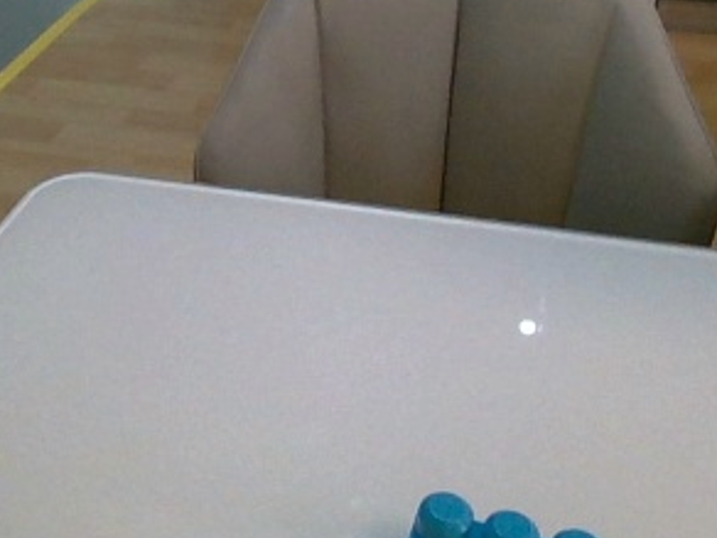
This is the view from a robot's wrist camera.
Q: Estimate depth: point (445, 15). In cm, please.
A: 83.8cm.
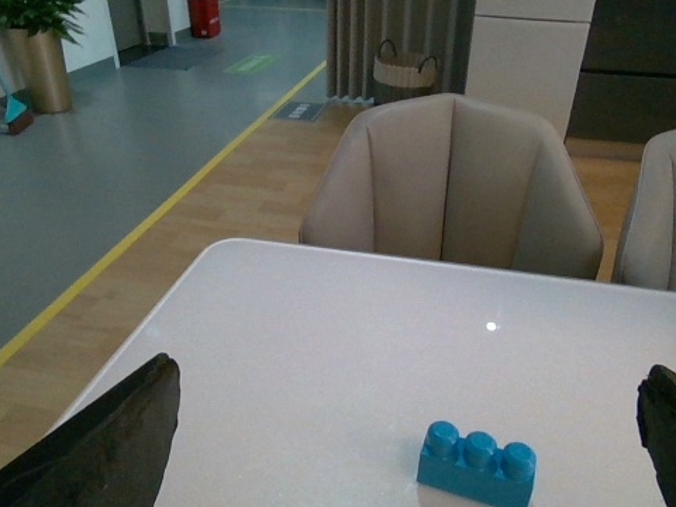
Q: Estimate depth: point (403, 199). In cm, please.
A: 86.0cm.
